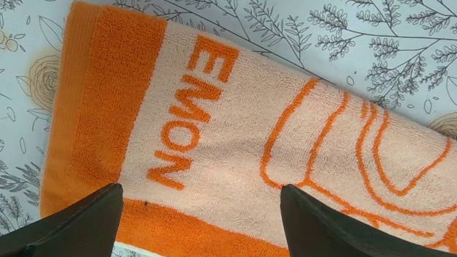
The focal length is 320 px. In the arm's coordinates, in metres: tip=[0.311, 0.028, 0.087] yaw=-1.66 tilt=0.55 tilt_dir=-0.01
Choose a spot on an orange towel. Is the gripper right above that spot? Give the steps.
Orange towel: at (188, 121)
Going straight down, the gripper lands at: (208, 144)
Offset right in the picture ≈ -0.013 m
Offset up in the picture ≈ 0.016 m
Picture right, in the arm's axes = (cos(yaw), sin(yaw)) = (cos(-1.66), sin(-1.66)) = (-0.089, -0.996)
Picture up, in the arm's axes = (-sin(yaw), cos(yaw)) = (0.996, -0.089)
Move = offset right · picture right + offset up · picture up = -0.013 · (-0.089, -0.996) + 0.016 · (0.996, -0.089) = (0.017, 0.012) m
New position = tip + move = (0.311, 0.028) + (0.017, 0.012) = (0.328, 0.040) m
Distance to move = √(0.017² + 0.012²) = 0.021 m
Lined up (within 0.02 m)? 0.021 ≥ 0.02, so no
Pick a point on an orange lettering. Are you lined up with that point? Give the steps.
Orange lettering: at (221, 51)
Going straight down, the gripper lands at: (208, 144)
Offset right in the picture ≈ 0.009 m
Offset up in the picture ≈ 0.062 m
Picture right, in the arm's axes = (cos(yaw), sin(yaw)) = (cos(-1.66), sin(-1.66)) = (-0.089, -0.996)
Picture up, in the arm's axes = (-sin(yaw), cos(yaw)) = (0.996, -0.089)
Move = offset right · picture right + offset up · picture up = 0.009 · (-0.089, -0.996) + 0.062 · (0.996, -0.089) = (0.061, -0.014) m
New position = tip + move = (0.311, 0.028) + (0.061, -0.014) = (0.372, 0.014) m
Distance to move = √(0.061² + (-0.014)²) = 0.063 m
Lined up (within 0.02 m)? 0.063 ≥ 0.02, so no
